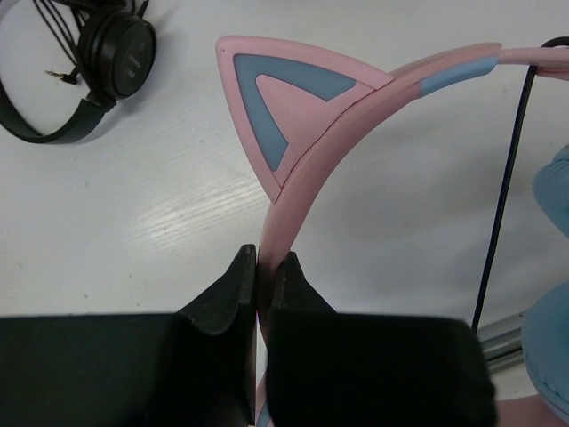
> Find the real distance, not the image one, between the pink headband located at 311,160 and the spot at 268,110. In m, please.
0.020 m
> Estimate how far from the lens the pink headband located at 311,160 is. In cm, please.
11.1 cm
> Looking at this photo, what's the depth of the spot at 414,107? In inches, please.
12.2 in
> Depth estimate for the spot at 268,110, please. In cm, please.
10.7 cm
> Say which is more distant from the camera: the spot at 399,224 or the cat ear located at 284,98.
The spot at 399,224
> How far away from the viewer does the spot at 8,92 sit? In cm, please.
32.6 cm
